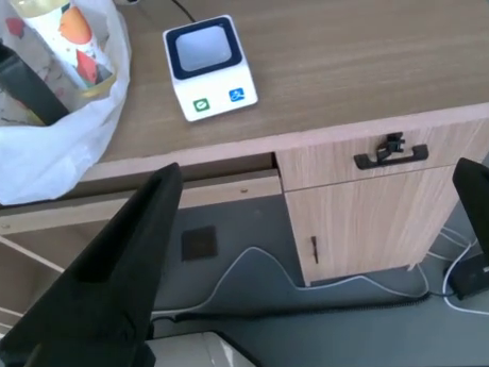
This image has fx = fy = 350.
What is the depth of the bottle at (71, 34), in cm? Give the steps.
True size ≈ 5.5 cm
Endpoints: (52, 50), (87, 22)
Size in the image = sqrt((87 - 52)^2 + (50 - 22)^2) = 45 px
Depth = focal length * true size / size in the image = 350 * 5.5 / 45 = 42.8 cm
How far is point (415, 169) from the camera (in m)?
0.56
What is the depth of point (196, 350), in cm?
74.7
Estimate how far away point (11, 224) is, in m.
0.54
